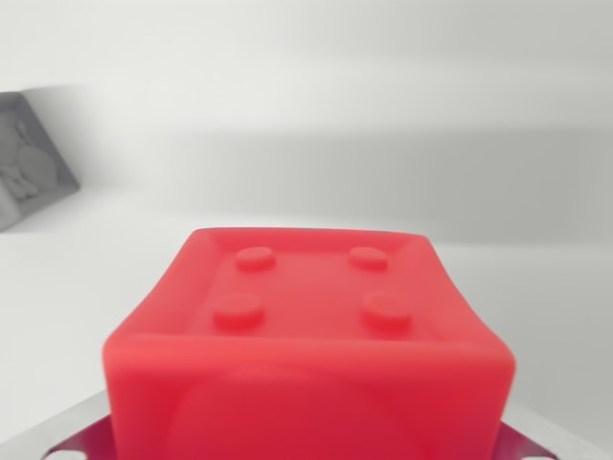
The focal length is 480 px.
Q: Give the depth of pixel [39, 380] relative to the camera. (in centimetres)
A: Close to 28.2 cm.
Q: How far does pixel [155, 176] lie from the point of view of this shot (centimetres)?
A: Roughly 24.7 cm.
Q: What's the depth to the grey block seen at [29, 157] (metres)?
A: Maybe 0.222 m.
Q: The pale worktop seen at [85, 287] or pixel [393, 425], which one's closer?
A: Pretty sure it's pixel [393, 425].
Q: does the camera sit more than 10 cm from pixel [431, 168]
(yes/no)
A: yes
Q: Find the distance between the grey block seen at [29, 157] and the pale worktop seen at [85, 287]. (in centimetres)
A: Around 7.7 cm, point to point.
